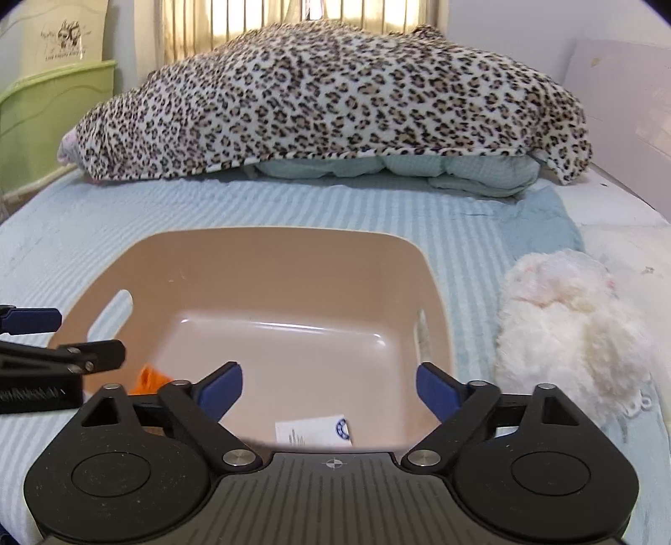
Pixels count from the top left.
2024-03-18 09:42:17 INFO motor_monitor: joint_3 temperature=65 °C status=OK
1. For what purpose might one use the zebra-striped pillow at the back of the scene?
The pillow has a leopard-spot print rather than zebra stripes, and it could be used to rest one's head.
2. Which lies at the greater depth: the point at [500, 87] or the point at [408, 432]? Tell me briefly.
That would be the point at [500, 87].
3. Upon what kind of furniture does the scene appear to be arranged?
A bed
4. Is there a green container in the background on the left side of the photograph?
Yes, there is.
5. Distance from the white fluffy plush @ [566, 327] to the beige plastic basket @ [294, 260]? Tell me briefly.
Just about 27.0cm.
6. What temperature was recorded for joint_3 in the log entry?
The recorded temperature for joint_3 was 65 °C.
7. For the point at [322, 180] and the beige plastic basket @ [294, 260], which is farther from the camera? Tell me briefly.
The more distant is the point at [322, 180].
